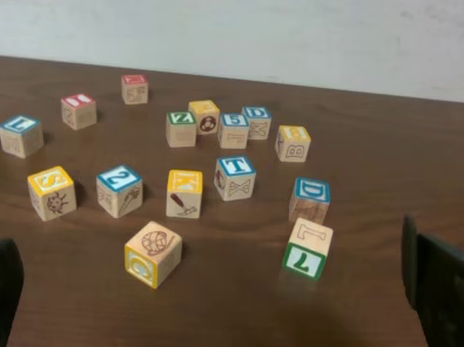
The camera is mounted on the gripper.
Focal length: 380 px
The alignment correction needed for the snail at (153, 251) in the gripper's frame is 1.6 in left and 4.5 in down.
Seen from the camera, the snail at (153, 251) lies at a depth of 10.5 in.
